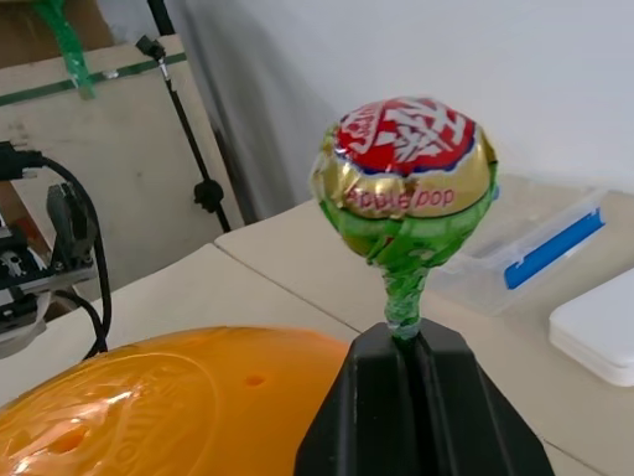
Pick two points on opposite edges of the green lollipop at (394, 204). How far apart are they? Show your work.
Real size: about 2.7 cm
Edge pixels: (316, 158), (462, 245)
Size in the image = sqrt((462 - 316)^2 + (245 - 158)^2) = 170 px
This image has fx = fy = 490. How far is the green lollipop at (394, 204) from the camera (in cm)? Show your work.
Distance = focal length * real size / size in the image = 490 * 2.7 / 170 = 7.8 cm
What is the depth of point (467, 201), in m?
0.074
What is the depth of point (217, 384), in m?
0.115
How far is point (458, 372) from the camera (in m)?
0.075
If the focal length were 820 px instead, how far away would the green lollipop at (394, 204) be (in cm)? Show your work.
Distance = focal length * real size / size in the image = 820 * 2.7 / 170 = 13.0 cm
